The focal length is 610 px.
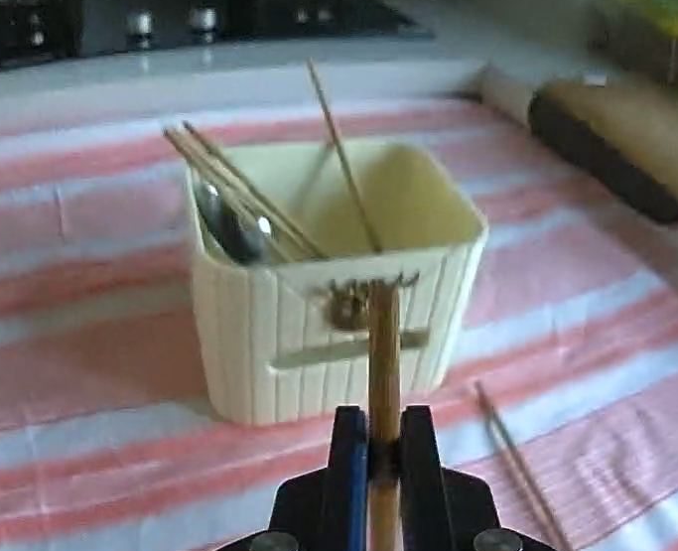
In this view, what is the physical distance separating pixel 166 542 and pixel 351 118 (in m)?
0.538

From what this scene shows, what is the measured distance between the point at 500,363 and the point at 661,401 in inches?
5.14

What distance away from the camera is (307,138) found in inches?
26.29

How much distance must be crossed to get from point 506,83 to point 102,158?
51.3 centimetres

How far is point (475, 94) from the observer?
814 mm

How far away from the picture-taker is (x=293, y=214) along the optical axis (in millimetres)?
424

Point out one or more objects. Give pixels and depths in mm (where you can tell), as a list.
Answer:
- gas hob (175, 19): 828 mm
- cream ribbed utensil box (333, 283): 313 mm
- loose chopstick (521, 465): 362 mm
- wooden cutting board (669, 148): 595 mm
- brown chopstick (382, 357)

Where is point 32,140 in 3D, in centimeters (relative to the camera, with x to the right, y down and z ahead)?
(-32.7, -14.1, 58.3)

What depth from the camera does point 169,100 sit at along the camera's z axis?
65.9cm

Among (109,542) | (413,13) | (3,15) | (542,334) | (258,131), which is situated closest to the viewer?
(109,542)

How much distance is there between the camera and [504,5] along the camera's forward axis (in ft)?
3.489

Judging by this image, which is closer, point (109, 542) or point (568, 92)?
point (109, 542)

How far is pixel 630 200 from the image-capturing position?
58.7 centimetres

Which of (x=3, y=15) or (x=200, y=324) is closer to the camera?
(x=200, y=324)

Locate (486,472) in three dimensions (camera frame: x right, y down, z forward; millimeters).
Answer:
(90, 122, 358)

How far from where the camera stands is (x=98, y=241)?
497mm

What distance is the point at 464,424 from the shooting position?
38.6 cm

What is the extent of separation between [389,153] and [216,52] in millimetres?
414
